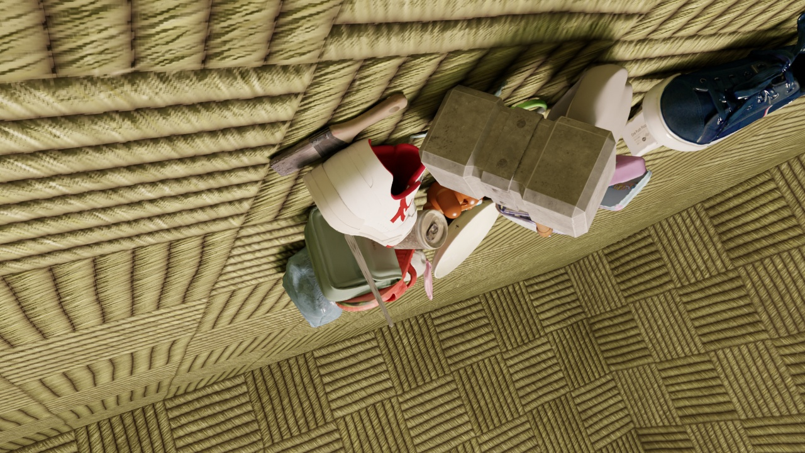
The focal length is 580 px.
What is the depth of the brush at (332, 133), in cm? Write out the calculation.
Edge pixels: (275, 171), (405, 97)
Physical size parallel to the image plane ≈ 14.2 cm
Apparent size = √((405 − 275)² + (171 − 97)²) = 150 px
Distance = focal length × physical size ÷ apparent size = 580 × 14.2 ÷ 150 = 54.9 cm
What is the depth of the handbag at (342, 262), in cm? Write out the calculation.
Edge pixels: (316, 207), (345, 300)
Physical size parallel to the image plane ≈ 12.7 cm
Apparent size = √((345 − 316)² + (300 − 207)²) = 97 px
Distance = focal length × physical size ÷ apparent size = 580 × 12.7 ÷ 97 = 75.9 cm
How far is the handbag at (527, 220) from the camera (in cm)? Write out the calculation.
Edge pixels: (499, 204), (559, 234)
Physical size parallel to the image plane ≈ 12.3 cm
Apparent size = √((559 − 499)² + (234 − 204)²) = 67 px
Distance = focal length × physical size ÷ apparent size = 580 × 12.3 ÷ 67 = 106.5 cm
